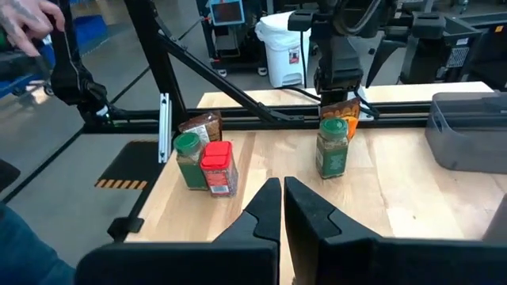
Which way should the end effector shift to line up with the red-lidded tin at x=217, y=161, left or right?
left
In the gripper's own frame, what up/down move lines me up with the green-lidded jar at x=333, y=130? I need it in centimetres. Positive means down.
6.6
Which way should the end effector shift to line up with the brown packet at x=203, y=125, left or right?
left
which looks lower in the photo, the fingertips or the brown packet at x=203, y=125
the fingertips
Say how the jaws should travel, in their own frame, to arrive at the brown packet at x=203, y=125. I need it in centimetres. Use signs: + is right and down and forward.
(-10.4, 7.5, 34.5)
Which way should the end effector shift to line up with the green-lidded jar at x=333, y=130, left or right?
right
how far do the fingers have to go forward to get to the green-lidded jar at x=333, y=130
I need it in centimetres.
29.0
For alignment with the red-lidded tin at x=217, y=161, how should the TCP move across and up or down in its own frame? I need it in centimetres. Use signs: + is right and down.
(-7.2, 11.9)
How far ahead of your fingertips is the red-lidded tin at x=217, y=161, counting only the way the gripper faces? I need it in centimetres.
28.5
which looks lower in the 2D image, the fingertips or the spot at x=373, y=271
the spot at x=373, y=271
